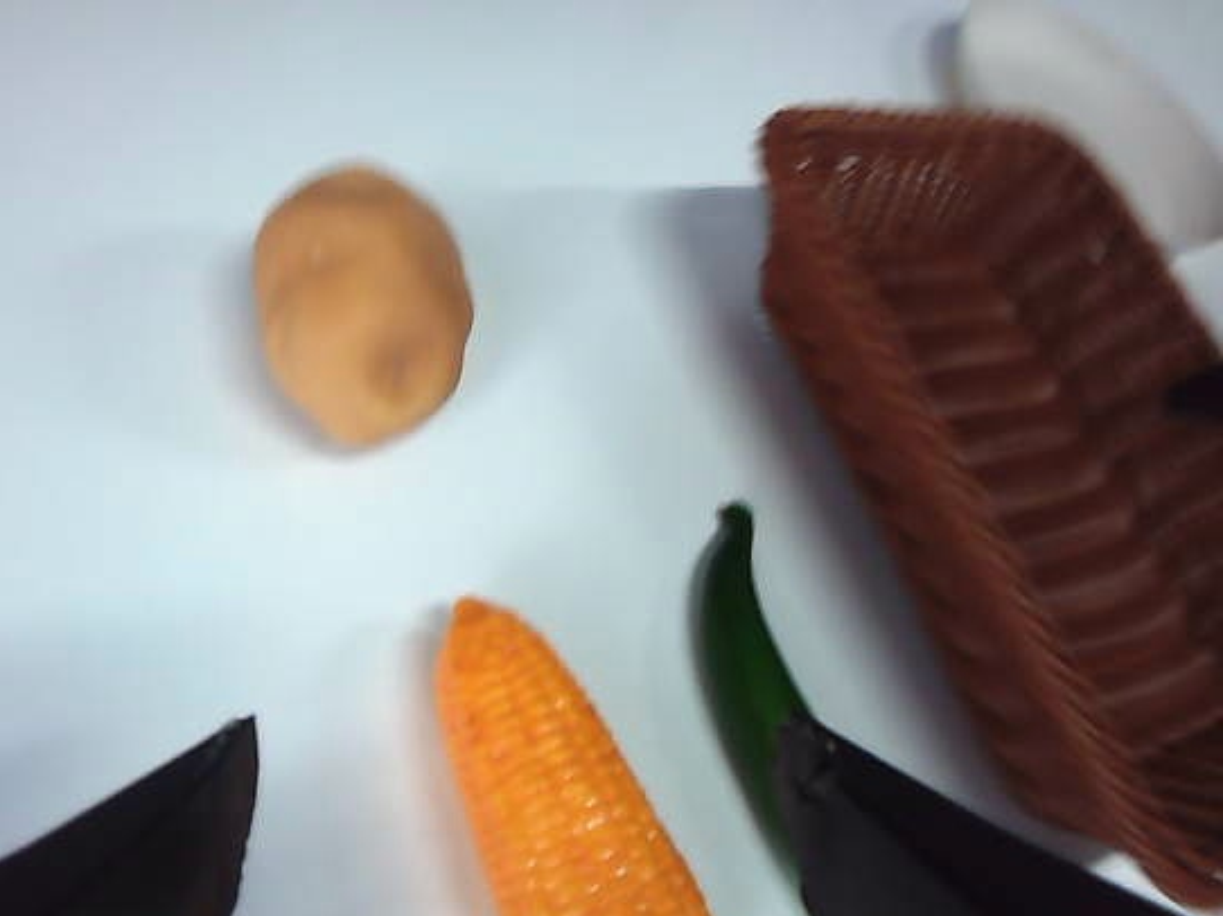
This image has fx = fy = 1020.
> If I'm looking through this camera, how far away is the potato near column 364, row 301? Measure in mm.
283
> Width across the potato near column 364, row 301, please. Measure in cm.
6.4
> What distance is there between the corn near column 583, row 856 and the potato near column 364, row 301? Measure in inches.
6.2
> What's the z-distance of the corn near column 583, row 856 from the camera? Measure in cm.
23.6
